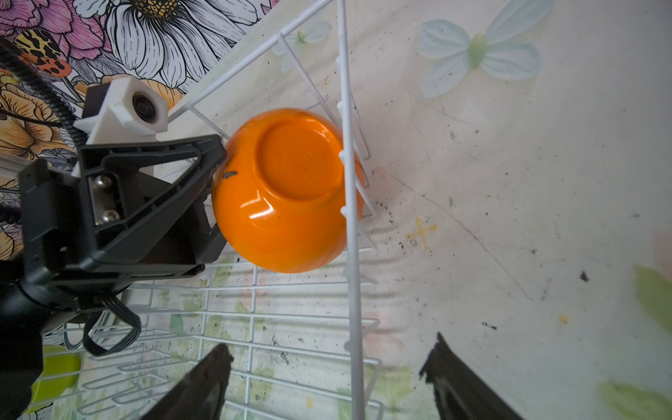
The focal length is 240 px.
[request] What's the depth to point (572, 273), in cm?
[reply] 14.4cm, roughly.
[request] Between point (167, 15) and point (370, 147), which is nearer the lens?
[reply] Point (370, 147) is nearer.
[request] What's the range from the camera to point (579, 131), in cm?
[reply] 15.6cm, roughly.
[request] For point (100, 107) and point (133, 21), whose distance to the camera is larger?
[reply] Farther: point (133, 21)
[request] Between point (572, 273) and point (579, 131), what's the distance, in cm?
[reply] I get 8.8cm.
